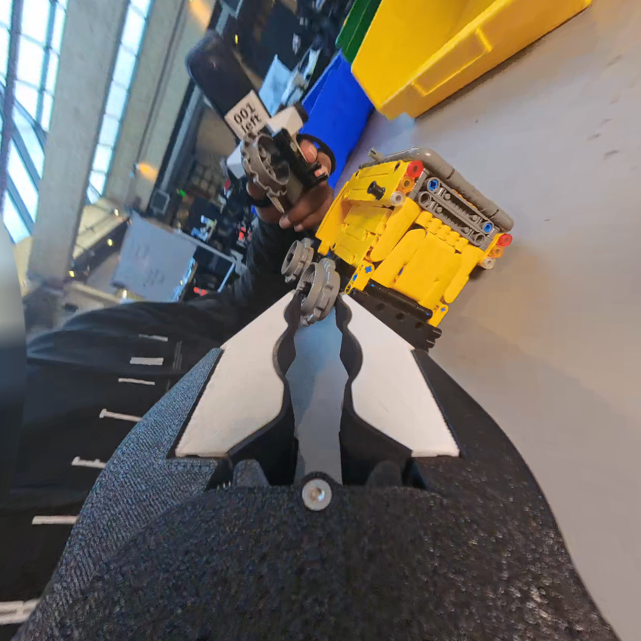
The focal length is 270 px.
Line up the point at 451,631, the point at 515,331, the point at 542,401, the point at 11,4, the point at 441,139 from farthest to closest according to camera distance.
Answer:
1. the point at 11,4
2. the point at 441,139
3. the point at 515,331
4. the point at 542,401
5. the point at 451,631

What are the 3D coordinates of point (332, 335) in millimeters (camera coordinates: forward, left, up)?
(326, -14, -18)

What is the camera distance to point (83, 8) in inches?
134.68

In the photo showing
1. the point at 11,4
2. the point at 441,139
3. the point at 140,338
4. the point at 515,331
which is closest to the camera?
the point at 515,331

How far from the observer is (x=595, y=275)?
0.138 m

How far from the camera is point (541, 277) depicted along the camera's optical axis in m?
0.158

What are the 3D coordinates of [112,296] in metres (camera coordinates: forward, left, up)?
(4.604, 3.558, 0.414)

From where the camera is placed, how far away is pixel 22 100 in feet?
12.217

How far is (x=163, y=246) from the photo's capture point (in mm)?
2845

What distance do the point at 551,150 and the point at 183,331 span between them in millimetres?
432

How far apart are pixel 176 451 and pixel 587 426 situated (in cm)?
16.3

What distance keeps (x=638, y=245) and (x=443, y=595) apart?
0.177 meters

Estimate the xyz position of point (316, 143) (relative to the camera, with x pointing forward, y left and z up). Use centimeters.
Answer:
(25.6, 0.4, 16.8)

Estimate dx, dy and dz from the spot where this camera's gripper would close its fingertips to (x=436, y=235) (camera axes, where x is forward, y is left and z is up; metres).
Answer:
(0.009, -0.070, 0.037)

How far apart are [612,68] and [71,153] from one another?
588.8 centimetres

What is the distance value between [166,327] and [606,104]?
471mm

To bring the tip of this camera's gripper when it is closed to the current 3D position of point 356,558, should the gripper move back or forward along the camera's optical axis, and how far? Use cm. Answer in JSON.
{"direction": "back", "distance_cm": 10.9}

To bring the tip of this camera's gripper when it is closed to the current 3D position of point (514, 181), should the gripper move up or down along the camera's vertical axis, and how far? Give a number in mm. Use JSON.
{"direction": "up", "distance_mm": 88}

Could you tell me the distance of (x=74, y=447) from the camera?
0.736 feet

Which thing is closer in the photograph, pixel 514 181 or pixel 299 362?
pixel 514 181

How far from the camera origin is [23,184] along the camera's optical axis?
4.099m

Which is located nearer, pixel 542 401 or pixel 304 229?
pixel 542 401

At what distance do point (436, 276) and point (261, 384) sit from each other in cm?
13.4

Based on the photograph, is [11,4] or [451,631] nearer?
[451,631]

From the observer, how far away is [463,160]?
0.254 metres

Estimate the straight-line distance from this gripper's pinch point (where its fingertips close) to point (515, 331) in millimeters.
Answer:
117

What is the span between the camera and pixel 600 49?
0.183 m
